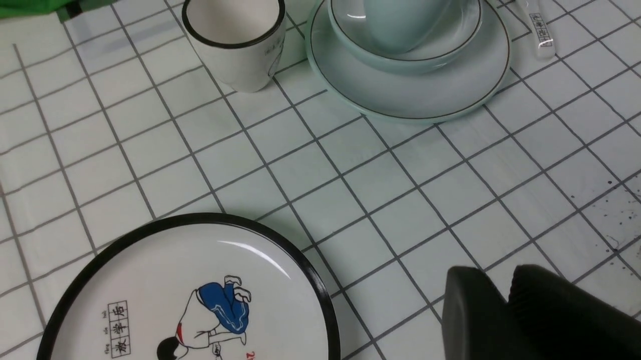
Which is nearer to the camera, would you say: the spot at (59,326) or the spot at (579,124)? The spot at (59,326).
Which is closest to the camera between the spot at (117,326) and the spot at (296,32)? The spot at (117,326).
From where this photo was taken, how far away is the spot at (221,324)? About 31 centimeters.
